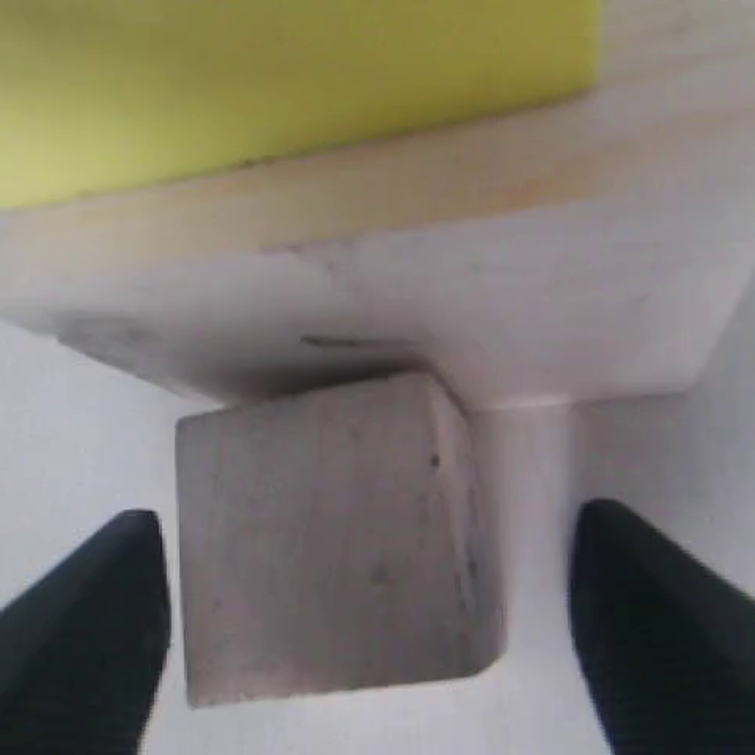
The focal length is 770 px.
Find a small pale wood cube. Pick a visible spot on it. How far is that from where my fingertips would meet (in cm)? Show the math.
Where the fingertips would meet: pixel (371, 563), depth ≈ 12.0 cm
Small pale wood cube: pixel (340, 562), depth ≈ 10.3 cm
Forward = object depth - fingertip depth = 10.3 - 12.0 = -1.7 cm
Right of the fingertips ≈ -0.4 cm
Down from the fingertips ≈ -0.5 cm
Distance = √(forward² + right² + down²) = √((-1.7)² + (-0.4)² + (-0.5)²) = 1.8 cm
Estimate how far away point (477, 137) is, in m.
0.068
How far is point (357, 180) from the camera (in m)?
0.071
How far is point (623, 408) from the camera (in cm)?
13.6
